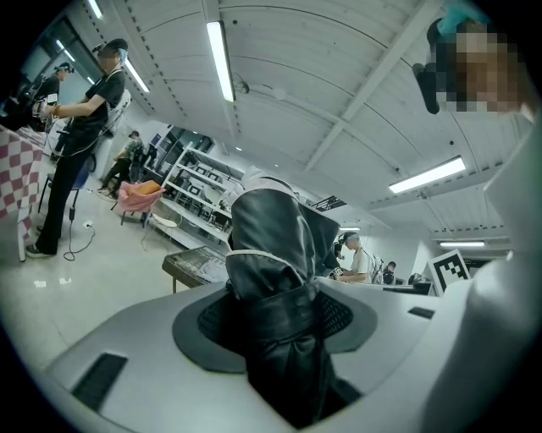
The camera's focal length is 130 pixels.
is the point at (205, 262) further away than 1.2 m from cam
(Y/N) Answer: N
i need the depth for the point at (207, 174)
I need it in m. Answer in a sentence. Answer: The camera sees the point at (207, 174) at a depth of 2.40 m.
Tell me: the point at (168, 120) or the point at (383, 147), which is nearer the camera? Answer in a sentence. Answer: Depth-wise, of the point at (168, 120) and the point at (383, 147), the nearer is the point at (383, 147).
